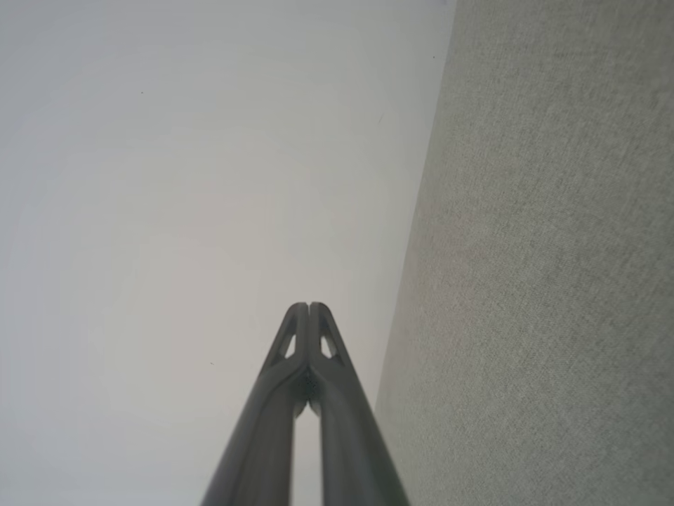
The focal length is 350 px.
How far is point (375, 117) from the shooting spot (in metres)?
0.538

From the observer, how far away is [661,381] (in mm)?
122

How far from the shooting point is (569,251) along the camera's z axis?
16.3 centimetres

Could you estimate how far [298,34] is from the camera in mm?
487

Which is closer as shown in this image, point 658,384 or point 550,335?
point 658,384

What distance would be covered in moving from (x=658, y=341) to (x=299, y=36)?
0.516 meters

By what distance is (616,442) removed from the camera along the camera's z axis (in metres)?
0.136

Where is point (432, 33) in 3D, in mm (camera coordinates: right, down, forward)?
(133, -309, 518)

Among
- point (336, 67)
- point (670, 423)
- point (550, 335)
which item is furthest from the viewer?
point (336, 67)

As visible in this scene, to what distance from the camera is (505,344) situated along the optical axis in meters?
0.204

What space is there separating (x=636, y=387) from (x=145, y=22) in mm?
585

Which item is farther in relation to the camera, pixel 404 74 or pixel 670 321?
pixel 404 74

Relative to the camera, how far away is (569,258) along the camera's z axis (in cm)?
16.3

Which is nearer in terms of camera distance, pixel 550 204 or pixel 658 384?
pixel 658 384

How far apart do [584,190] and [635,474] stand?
0.374 ft

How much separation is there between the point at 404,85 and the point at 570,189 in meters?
0.430

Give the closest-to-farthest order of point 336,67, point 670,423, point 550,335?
point 670,423, point 550,335, point 336,67

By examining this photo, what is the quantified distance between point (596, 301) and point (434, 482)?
23.2 cm

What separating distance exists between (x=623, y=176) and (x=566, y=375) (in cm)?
8.8

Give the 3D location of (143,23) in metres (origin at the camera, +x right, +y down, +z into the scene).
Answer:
(-0.248, -0.295, 0.438)

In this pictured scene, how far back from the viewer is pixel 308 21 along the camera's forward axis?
0.487 meters

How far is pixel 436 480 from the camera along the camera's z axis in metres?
0.286

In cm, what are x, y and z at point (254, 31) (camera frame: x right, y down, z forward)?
(-11.1, -29.7, 47.4)
